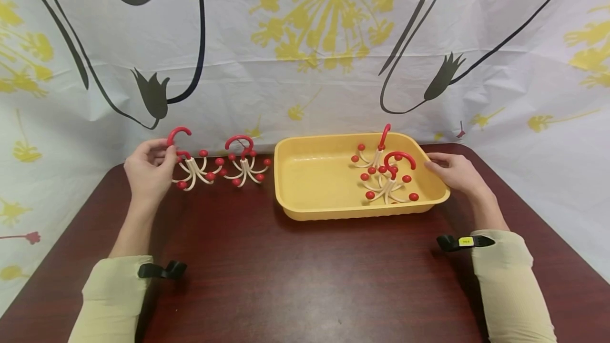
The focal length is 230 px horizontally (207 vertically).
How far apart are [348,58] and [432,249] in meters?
0.444

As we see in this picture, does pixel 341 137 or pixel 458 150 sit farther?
pixel 458 150

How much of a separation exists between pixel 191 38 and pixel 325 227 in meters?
0.452

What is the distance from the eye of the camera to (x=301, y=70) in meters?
0.448

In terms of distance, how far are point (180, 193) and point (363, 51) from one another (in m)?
0.516

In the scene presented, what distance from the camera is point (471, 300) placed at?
1.219 ft

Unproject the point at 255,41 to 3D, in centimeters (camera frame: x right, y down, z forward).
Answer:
(-7.8, -25.4, 40.1)

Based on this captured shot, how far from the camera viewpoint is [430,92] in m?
0.513

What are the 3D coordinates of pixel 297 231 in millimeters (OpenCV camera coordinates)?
(-5, 138, 469)

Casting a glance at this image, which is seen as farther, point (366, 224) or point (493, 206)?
point (366, 224)

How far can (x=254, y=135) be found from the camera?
1.855 feet

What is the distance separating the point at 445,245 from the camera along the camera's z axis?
15.42 inches

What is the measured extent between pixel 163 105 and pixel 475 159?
2.552 feet

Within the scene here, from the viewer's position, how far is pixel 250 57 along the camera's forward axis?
0.417 metres

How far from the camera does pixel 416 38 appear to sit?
0.423 metres

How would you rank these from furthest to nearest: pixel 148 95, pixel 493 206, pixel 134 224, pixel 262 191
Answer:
pixel 262 191 → pixel 148 95 → pixel 493 206 → pixel 134 224

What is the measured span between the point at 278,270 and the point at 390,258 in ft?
0.689

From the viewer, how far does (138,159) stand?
1.190ft

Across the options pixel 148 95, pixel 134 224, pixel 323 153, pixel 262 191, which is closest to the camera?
pixel 134 224

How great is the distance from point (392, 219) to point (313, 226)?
0.565ft

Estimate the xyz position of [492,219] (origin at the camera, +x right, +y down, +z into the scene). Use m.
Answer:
(0.313, 0.087, 0.370)

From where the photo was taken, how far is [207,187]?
54.2 centimetres
